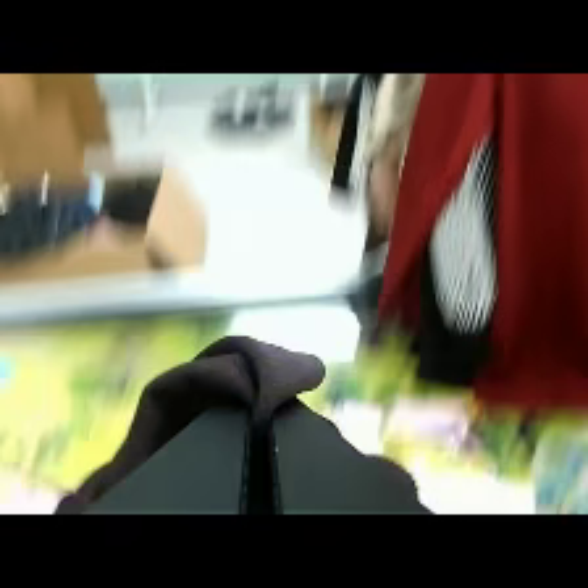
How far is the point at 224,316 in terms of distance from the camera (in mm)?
1033

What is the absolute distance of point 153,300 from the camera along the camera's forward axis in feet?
3.404

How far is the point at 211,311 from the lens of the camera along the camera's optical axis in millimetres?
1043

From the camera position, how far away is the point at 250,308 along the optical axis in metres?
1.042

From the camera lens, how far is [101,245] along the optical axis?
108.8 cm

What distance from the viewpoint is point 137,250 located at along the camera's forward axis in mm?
1086

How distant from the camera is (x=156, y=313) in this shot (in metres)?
1.046

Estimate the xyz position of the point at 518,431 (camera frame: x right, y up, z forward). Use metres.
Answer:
(0.332, -0.133, 0.760)

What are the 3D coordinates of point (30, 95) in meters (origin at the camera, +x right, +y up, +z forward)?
(-0.503, 0.515, 1.349)

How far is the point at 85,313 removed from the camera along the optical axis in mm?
1039

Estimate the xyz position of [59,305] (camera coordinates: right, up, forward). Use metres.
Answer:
(-0.339, 0.035, 1.039)

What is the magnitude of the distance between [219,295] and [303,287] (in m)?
0.146

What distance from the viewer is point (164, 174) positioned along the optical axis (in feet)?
4.267
